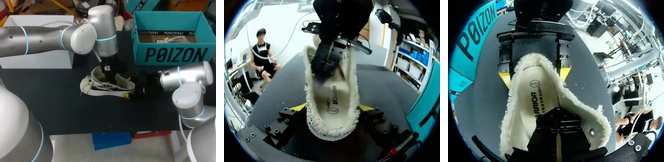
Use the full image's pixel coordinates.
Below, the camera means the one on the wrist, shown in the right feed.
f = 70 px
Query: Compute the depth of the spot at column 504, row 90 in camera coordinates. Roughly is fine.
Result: 0.11 m.
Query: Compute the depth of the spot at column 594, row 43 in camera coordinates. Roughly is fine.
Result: 1.54 m.
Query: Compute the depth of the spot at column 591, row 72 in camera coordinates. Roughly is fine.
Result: 0.19 m.
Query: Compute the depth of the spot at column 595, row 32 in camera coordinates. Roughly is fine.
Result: 1.36 m.
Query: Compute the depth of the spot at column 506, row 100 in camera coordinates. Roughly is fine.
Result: 0.11 m.
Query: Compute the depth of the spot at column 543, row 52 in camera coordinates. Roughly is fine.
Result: 0.16 m.
